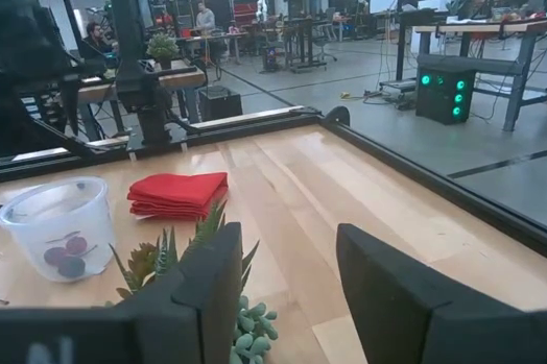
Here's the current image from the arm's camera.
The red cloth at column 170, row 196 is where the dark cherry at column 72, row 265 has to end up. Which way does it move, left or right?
right
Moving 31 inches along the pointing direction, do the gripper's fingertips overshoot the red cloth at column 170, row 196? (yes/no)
Yes.
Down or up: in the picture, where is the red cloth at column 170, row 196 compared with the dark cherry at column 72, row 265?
up
